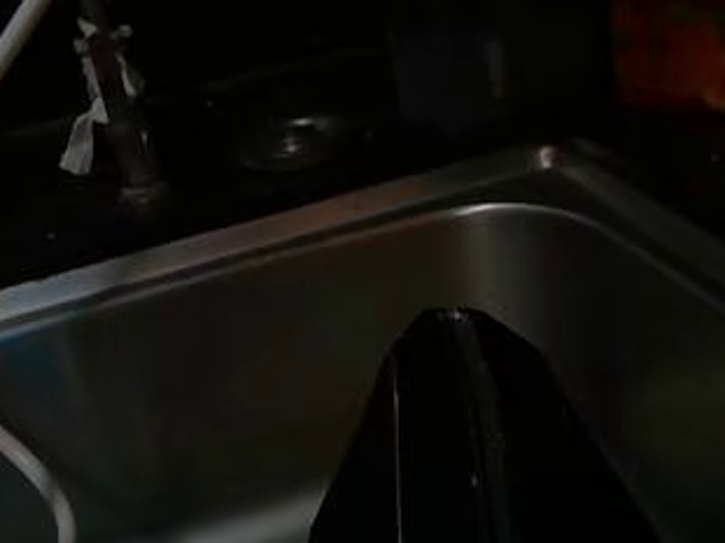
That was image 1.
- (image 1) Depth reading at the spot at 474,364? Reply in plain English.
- Depth: 0.089 m.
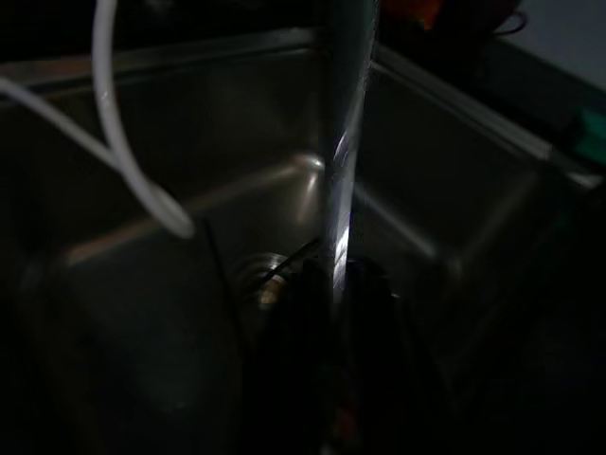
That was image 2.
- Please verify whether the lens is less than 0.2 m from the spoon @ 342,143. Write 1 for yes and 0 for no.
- 1
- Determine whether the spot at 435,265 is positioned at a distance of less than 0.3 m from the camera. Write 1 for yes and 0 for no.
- 0
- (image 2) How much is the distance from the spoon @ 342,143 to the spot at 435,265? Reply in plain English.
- roughly 0.492 m
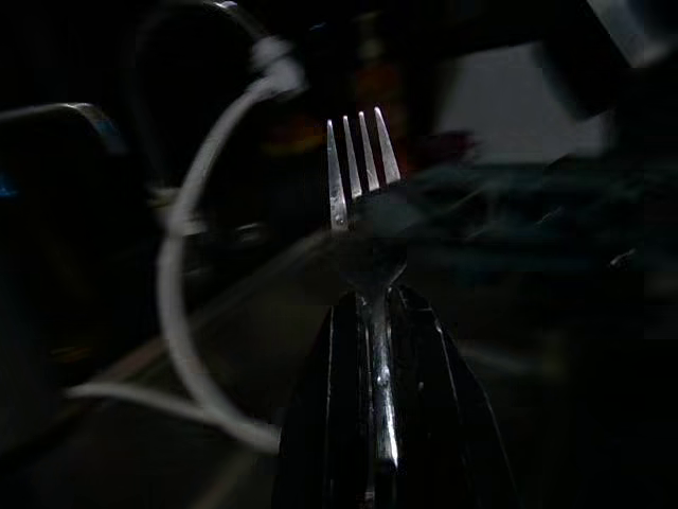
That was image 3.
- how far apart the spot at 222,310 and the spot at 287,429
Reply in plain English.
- Somewhere around 0.465 m.
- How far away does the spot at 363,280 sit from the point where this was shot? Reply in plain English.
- 0.102 m, roughly.
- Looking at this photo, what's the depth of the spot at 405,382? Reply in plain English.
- Close to 0.077 m.
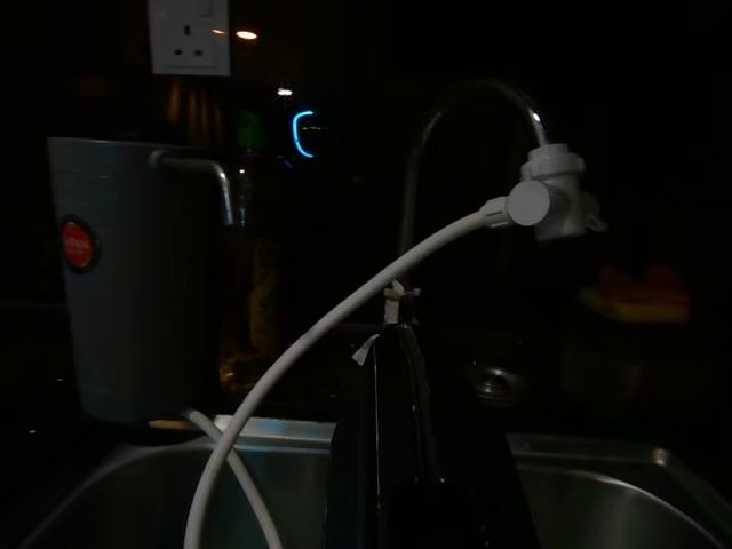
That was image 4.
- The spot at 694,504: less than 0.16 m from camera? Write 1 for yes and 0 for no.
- 0
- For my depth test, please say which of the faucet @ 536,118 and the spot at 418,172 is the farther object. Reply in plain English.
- The spot at 418,172.
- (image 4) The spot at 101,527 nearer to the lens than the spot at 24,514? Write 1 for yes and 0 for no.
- 0
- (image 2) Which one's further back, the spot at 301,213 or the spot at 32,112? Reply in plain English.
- The spot at 301,213 is the farther one.
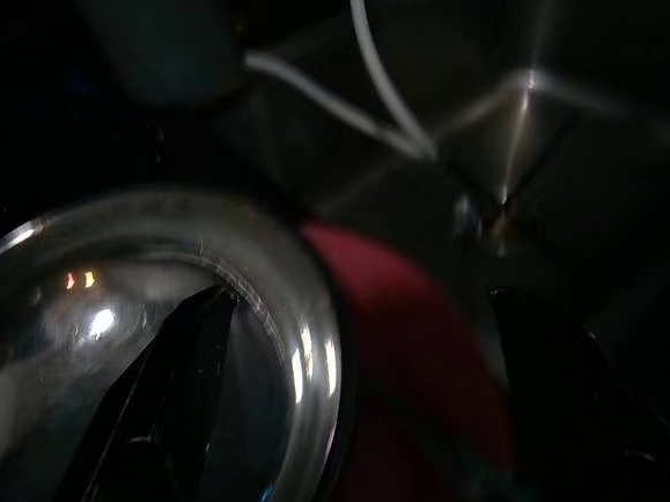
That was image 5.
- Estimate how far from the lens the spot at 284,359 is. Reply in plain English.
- 0.157 m from the camera.
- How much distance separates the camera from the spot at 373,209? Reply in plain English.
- Roughly 0.568 m.
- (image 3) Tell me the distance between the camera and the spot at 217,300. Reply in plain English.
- It's roughly 0.516 m from the lens.
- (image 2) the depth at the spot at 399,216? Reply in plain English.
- Roughly 0.579 m.
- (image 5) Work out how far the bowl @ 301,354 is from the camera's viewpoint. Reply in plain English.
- It's roughly 0.150 m from the lens.
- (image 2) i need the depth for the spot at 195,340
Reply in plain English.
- About 0.404 m.
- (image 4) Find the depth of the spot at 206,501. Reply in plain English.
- Roughly 0.314 m.
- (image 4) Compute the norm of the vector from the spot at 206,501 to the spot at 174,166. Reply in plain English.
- Roughly 0.241 m in a straight line.
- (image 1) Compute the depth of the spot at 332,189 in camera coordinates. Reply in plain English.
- Looks like 0.608 m.
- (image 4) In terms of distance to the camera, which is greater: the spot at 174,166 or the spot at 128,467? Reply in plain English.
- The spot at 128,467, I'd say.
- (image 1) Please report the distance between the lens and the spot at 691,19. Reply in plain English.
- I'd say 0.549 m.
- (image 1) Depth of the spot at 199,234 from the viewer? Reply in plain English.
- 0.590 m or so.
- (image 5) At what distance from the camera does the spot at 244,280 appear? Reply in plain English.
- It's about 0.170 m away.
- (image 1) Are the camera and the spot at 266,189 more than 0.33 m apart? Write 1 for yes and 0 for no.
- 1
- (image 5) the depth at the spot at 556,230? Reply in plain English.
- Roughly 0.546 m from the viewpoint.
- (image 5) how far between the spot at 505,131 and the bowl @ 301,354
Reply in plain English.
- Close to 0.577 m.
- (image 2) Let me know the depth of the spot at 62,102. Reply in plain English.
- 0.322 m, roughly.
